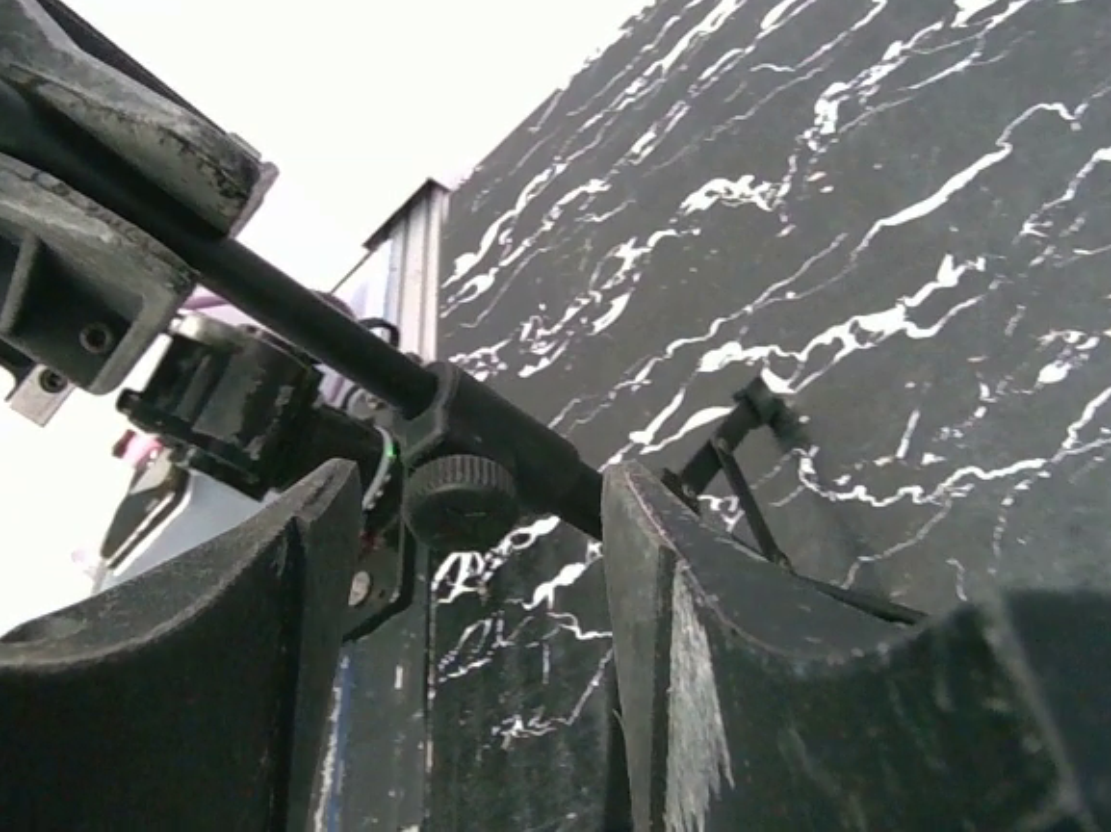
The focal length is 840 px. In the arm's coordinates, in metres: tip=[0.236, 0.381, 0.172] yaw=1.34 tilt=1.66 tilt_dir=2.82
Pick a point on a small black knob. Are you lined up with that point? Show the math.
Small black knob: pixel (461, 503)
Going straight down, the gripper lands at: (477, 477)
Offset right in the picture ≈ -0.010 m
Offset up in the picture ≈ 0.002 m
Picture right, in the arm's axes = (cos(yaw), sin(yaw)) = (cos(1.34), sin(1.34)) = (0.229, 0.973)
Picture up, in the arm's axes = (-sin(yaw), cos(yaw)) = (-0.973, 0.229)
Move = offset right × picture right + offset up × picture up = -0.010 × (0.229, 0.973) + 0.002 × (-0.973, 0.229) = (-0.004, -0.009) m
New position = tip + move = (0.236, 0.381) + (-0.004, -0.009) = (0.232, 0.372) m
Length of the move = √((-0.004)² + (-0.009)²) = 0.010 m
Lined up (within 0.02 m)? 0.010 < 0.02, so yes
